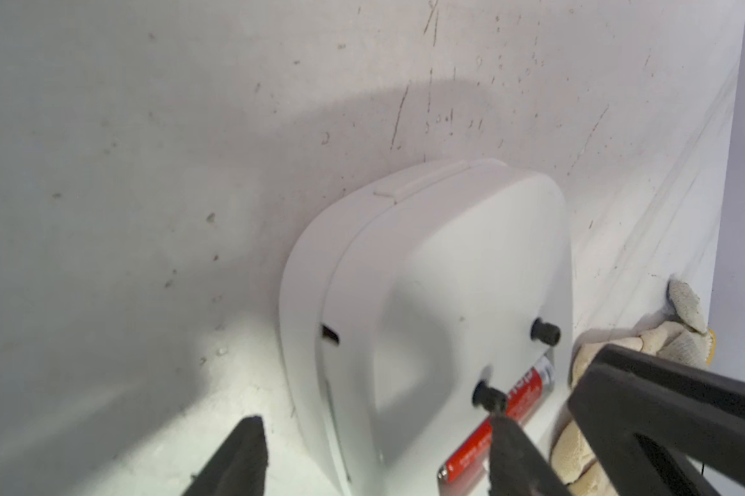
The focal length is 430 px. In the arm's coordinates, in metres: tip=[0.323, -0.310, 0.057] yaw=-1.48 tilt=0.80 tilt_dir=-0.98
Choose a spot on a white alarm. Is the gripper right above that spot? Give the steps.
White alarm: at (416, 285)
Where the gripper would land: (383, 441)
Gap right in the image ≈ 0.007 m
Gap up in the image ≈ 0.033 m
Image right, in the arm's axes = (cos(yaw), sin(yaw)) = (cos(-1.48), sin(-1.48)) = (0.091, -0.996)
Image up, in the arm's axes = (-sin(yaw), cos(yaw)) = (0.996, 0.091)
Move = gap right × image right + gap up × image up = 0.007 × (0.091, -0.996) + 0.033 × (0.996, 0.091) = (0.034, -0.004) m
Target = tip + move = (0.323, -0.310) + (0.034, -0.004) = (0.357, -0.314) m
Distance to move = √(0.034² + (-0.004)²) = 0.034 m
Lined up (within 0.02 m)? 0.034 ≥ 0.02, so no
